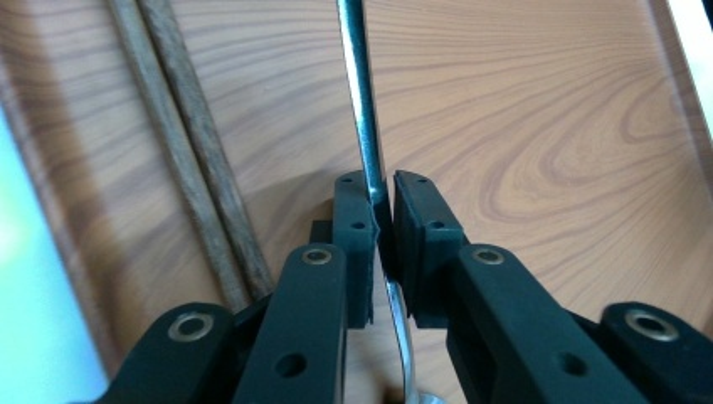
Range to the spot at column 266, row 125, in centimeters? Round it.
10 cm.
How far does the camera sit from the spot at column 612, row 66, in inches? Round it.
9 in.
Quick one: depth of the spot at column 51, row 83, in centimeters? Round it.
8 cm.
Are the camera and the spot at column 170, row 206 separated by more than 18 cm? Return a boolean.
False
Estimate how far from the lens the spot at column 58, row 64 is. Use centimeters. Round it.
8 cm.
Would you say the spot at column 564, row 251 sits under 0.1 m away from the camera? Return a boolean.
False
